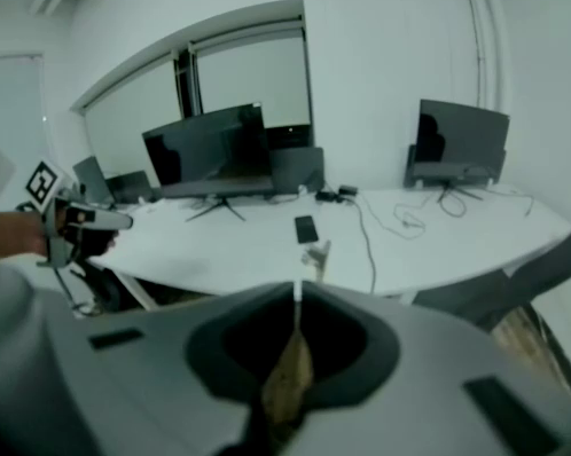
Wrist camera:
(1) 200 centimetres — is the spot at pixel [231, 177] closer than that to the camera? Format: JSON
Solution: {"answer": true}
(2) Check whether the spot at pixel [139, 195] lies at a greater depth than the clip seen at [318, 254]. Format: JSON
Solution: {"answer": true}
(3) Need to know how much deeper the spot at pixel [329, 236] is than the spot at pixel [443, 268]. Report lengths in centimetres. Format: JSON
Solution: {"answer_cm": 20.8}
(4) Say whether the spot at pixel [438, 94] is located less than 130 centimetres from the camera that shot this. Format: JSON
Solution: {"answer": true}
(5) So how far is the spot at pixel [438, 94] from the clip seen at [318, 254] in centimetres? Format: JSON
Solution: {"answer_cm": 108.6}
(6) What is the distance between the spot at pixel [329, 236] and the spot at pixel [139, 195], measured point to point in centimetres? Format: JSON
Solution: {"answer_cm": 136.5}
(7) Along the viewing direction, how far away is the spot at pixel [275, 265] in centimetres? Format: JSON
Solution: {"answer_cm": 53.2}
